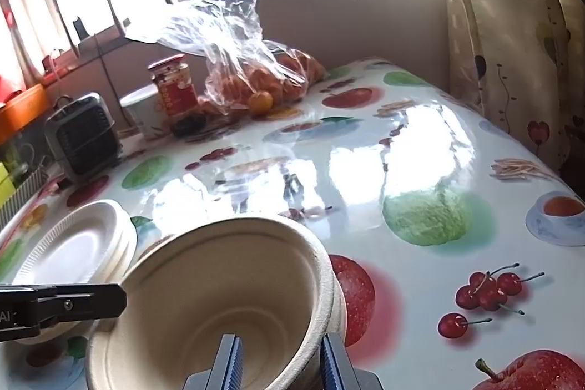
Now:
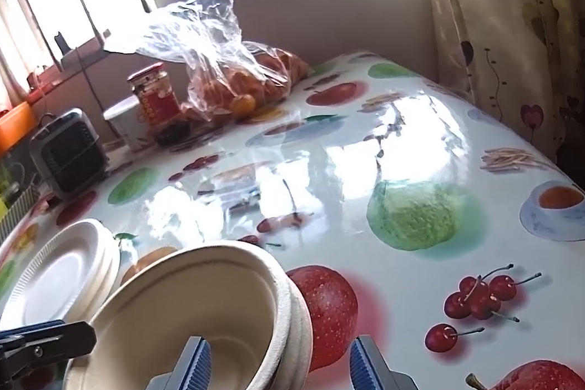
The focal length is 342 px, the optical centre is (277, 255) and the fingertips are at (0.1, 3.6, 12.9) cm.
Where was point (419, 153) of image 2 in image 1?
[432, 159]
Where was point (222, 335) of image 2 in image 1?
[251, 307]
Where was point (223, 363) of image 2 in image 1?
[252, 336]
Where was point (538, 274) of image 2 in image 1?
[541, 273]
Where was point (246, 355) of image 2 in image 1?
[275, 328]
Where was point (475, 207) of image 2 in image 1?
[484, 211]
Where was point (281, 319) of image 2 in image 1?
[324, 293]
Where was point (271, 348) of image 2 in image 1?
[315, 322]
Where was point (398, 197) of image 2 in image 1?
[412, 197]
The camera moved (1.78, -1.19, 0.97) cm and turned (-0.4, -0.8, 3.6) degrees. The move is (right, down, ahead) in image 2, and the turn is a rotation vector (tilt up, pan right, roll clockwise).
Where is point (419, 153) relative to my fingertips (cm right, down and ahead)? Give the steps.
Match in image 1: (432, 159)
Lens distortion: too large to triangulate
Depth ≈ 29.5 cm
Right of the camera ≈ 13.5 cm
Down from the camera ≈ -9.7 cm
Offset = (right, down, depth) − fingertips = (13.5, -9.7, 29.5) − (0.1, 3.6, 12.9) = (13.4, -13.3, 16.6) cm
If I closed now, would that point be between the fingertips? no
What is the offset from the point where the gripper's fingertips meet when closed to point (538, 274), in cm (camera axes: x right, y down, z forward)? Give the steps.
Match in image 1: (541, 273)
Lens distortion: too large to triangulate
Depth ≈ 16.6 cm
Right of the camera ≈ 16.2 cm
Down from the camera ≈ 1.1 cm
Offset = (right, down, depth) − fingertips = (16.2, 1.1, 16.6) − (0.1, 3.6, 12.9) = (16.1, -2.5, 3.7) cm
If I closed now, would that point be between the fingertips? no
